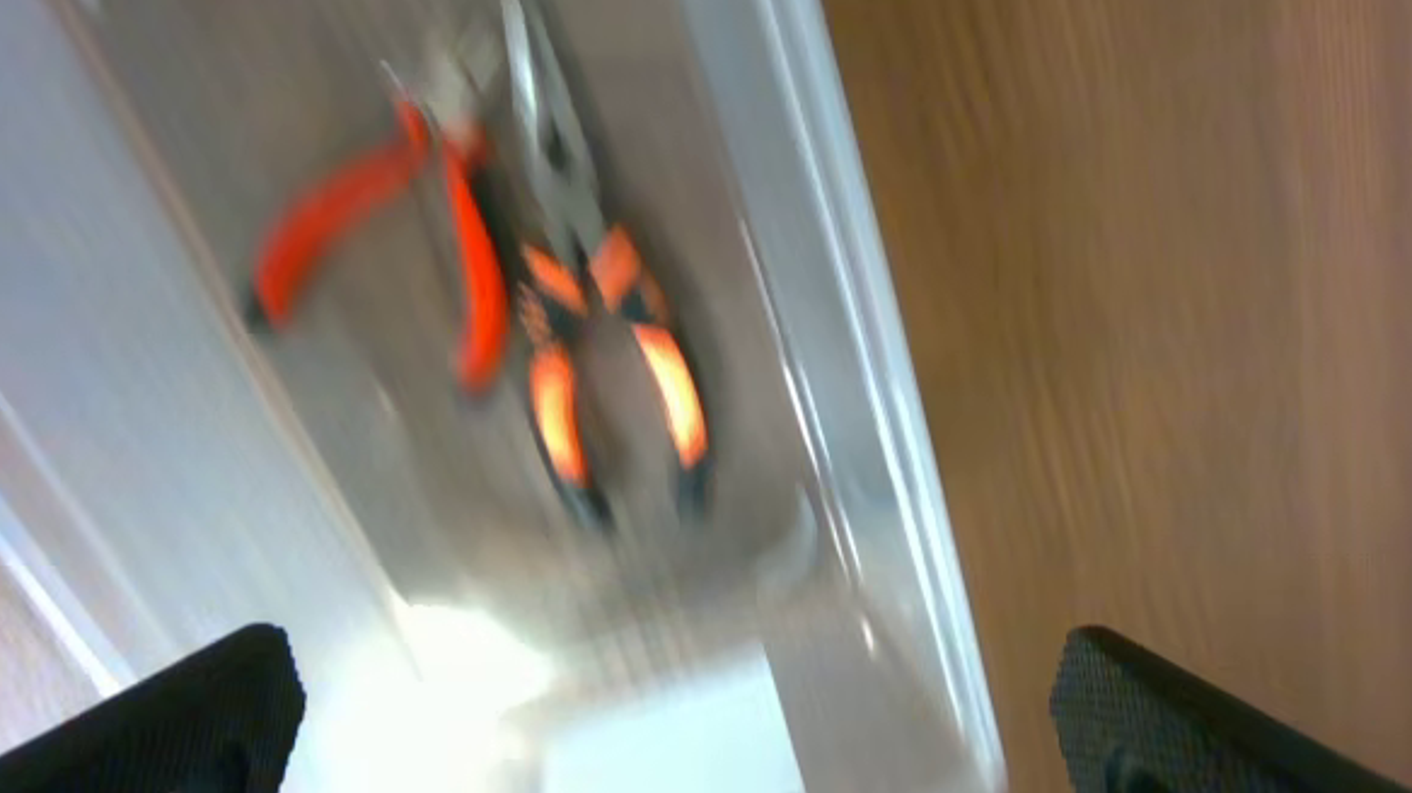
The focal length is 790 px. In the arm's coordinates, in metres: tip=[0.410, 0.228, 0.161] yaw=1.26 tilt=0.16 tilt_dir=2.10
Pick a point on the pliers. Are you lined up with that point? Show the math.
Pliers: pixel (591, 252)
Where the gripper would land: (618, 329)
Gap right in the image ≈ -0.008 m
Gap up in the image ≈ 0.025 m
Image right, in the arm's axes = (cos(yaw), sin(yaw)) = (cos(1.26), sin(1.26)) = (0.306, 0.952)
Image up, in the arm's axes = (-sin(yaw), cos(yaw)) = (-0.952, 0.306)
Move = gap right * image right + gap up * image up = -0.008 * (0.306, 0.952) + 0.025 * (-0.952, 0.306) = (-0.026, 0.000) m
Target = tip + move = (0.410, 0.228) + (-0.026, 0.000) = (0.384, 0.228) m
Length of the move = sqrt((-0.026)^2 + 0.000^2) = 0.026 m
Lined up (within 0.02 m)? 0.026 >= 0.02, so no
